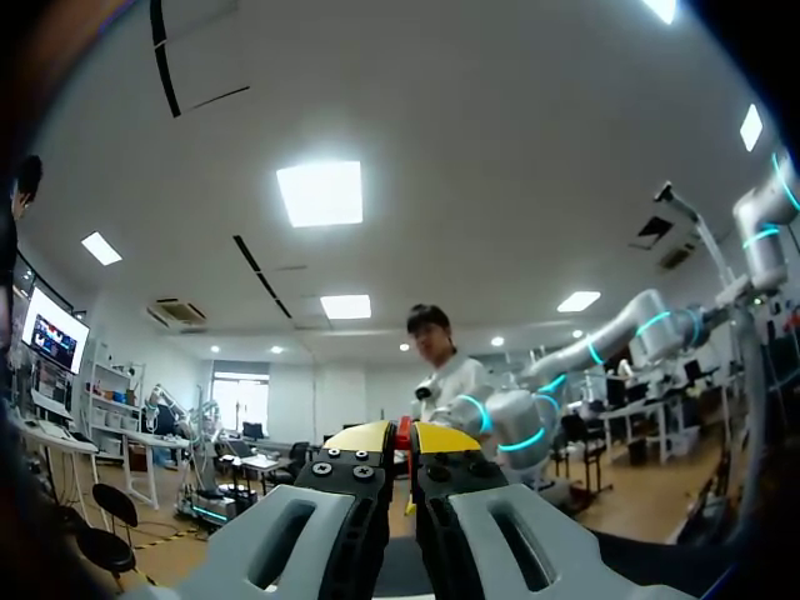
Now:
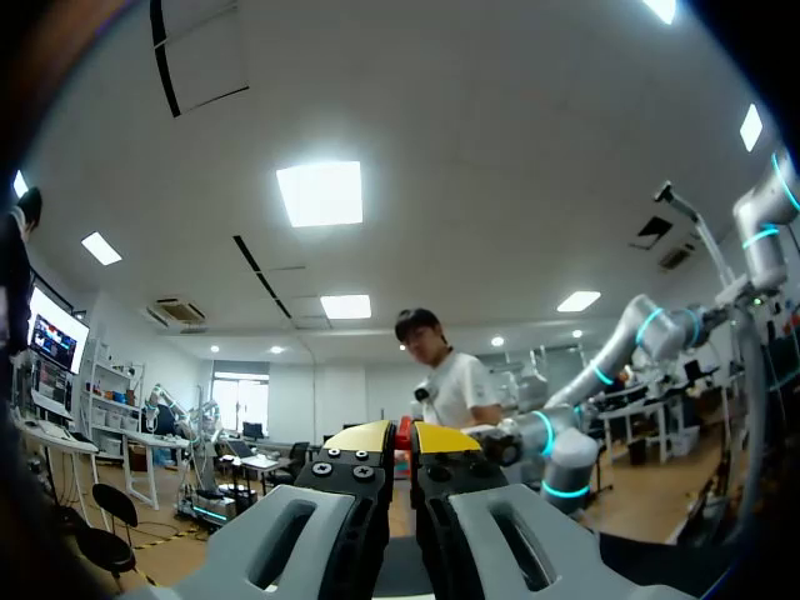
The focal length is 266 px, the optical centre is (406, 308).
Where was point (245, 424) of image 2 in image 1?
[245, 424]
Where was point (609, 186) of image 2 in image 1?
[609, 186]
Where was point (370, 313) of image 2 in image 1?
[370, 313]
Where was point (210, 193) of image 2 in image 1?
[210, 193]
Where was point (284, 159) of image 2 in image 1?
[284, 159]
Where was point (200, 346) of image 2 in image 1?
[201, 347]
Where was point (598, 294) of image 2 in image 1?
[597, 294]
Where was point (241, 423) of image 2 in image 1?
[241, 423]
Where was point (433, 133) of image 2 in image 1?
[432, 133]
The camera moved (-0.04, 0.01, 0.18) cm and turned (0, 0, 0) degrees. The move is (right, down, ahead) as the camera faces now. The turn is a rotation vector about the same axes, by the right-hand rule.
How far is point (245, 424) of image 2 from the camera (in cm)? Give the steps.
Match in image 1: (245, 424)
Lens distortion: too large to triangulate
Estimated depth ≈ 435.5 cm
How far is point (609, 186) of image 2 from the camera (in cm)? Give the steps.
Match in image 1: (609, 186)
Lens distortion: too large to triangulate
Estimated depth ≈ 166.2 cm
